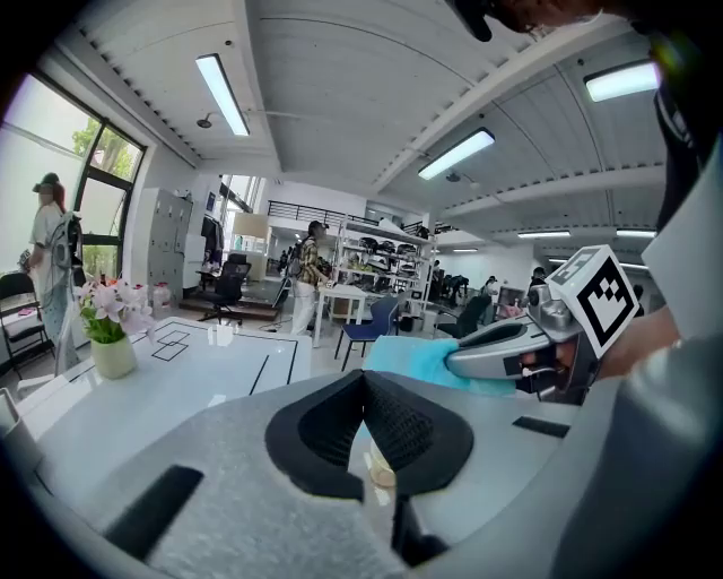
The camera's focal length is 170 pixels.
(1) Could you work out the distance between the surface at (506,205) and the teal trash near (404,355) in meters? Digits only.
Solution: 3.78
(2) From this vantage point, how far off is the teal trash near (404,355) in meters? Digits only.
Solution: 0.17
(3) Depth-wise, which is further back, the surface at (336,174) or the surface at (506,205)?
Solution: surface at (336,174)
